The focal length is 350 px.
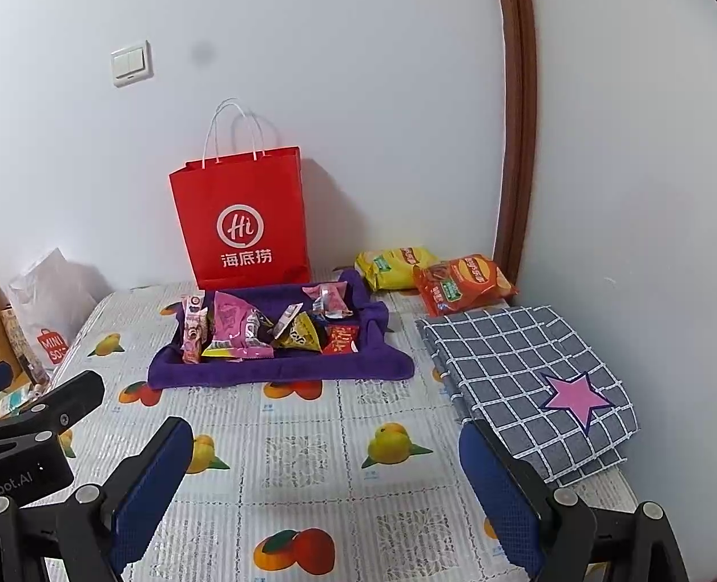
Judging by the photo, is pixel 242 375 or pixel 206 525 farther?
pixel 242 375

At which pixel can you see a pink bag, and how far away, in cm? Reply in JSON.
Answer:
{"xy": [234, 324], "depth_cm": 48.2}

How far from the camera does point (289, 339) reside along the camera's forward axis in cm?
51.9

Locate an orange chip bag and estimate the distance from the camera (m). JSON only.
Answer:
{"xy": [462, 282], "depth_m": 0.632}

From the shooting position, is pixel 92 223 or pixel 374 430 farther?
pixel 92 223

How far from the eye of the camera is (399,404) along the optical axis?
0.452 m

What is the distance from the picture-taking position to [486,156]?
28.49 inches

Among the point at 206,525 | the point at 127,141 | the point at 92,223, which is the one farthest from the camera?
the point at 92,223

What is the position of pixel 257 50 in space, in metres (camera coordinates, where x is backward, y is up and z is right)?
(-0.538, 0.469, -0.178)

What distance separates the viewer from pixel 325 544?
0.283m

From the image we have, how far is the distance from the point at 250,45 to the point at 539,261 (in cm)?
75.3

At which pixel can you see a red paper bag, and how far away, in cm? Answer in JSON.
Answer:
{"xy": [243, 222], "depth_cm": 59.1}

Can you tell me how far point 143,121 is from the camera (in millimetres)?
556

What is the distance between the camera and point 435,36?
0.571 meters

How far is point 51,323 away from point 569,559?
903 millimetres

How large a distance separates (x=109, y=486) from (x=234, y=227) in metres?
0.577

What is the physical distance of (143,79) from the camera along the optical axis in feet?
1.681

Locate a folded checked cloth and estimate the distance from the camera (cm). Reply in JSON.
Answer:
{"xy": [530, 382], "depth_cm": 44.7}

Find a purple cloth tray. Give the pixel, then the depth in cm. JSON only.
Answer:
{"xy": [274, 373], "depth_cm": 47.4}

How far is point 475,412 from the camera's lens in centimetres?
39.7

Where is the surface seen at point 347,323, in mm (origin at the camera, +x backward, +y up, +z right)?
(-596, -55, -18)

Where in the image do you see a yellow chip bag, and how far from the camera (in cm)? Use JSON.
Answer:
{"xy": [390, 267], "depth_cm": 68.3}

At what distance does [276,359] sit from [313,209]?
0.369 m
